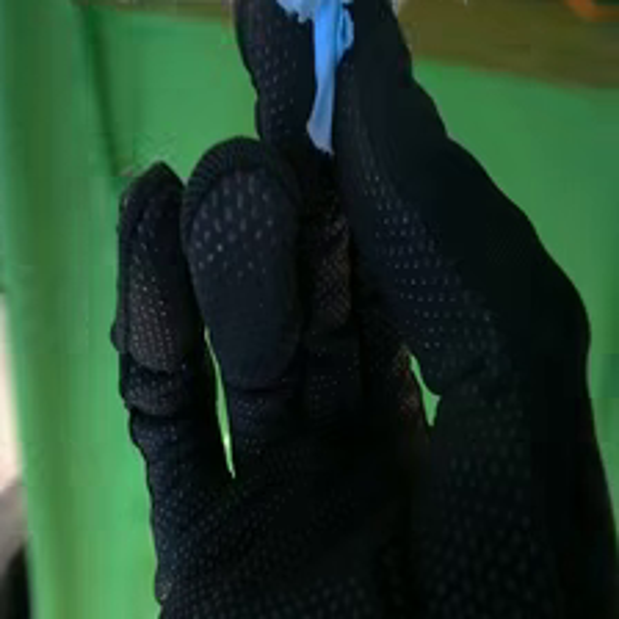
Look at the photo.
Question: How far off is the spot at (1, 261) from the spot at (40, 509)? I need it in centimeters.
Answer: 32.8

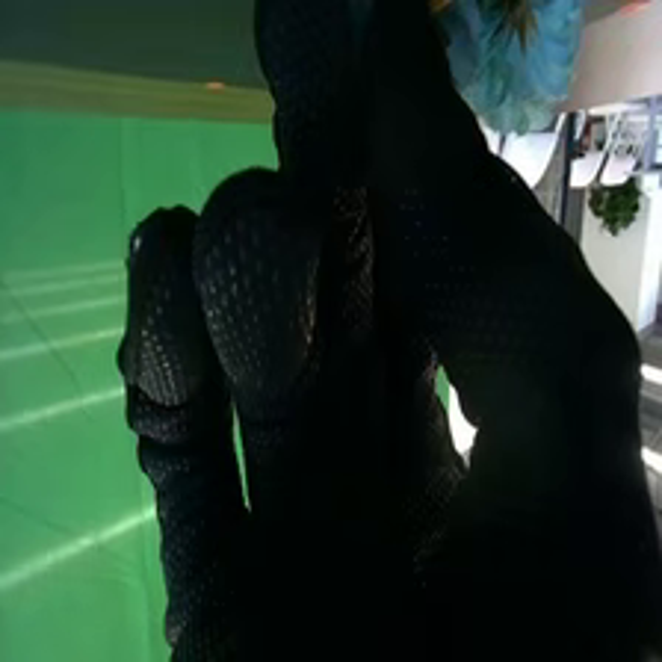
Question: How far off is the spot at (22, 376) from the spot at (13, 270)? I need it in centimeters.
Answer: 10.3

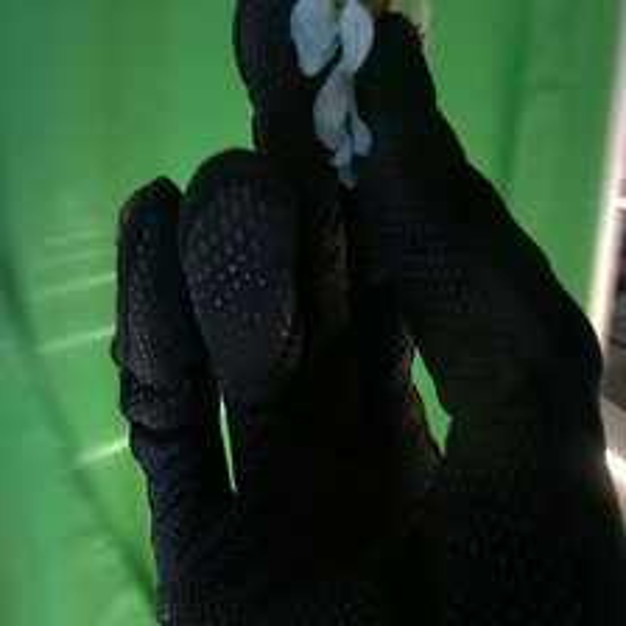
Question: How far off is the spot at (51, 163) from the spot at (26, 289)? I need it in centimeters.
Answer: 14.9

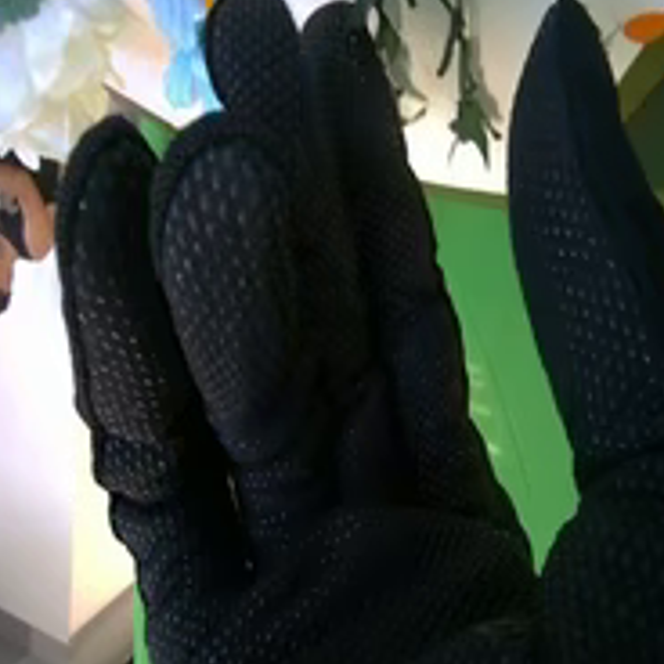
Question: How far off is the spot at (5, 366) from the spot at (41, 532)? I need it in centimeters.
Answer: 62.7

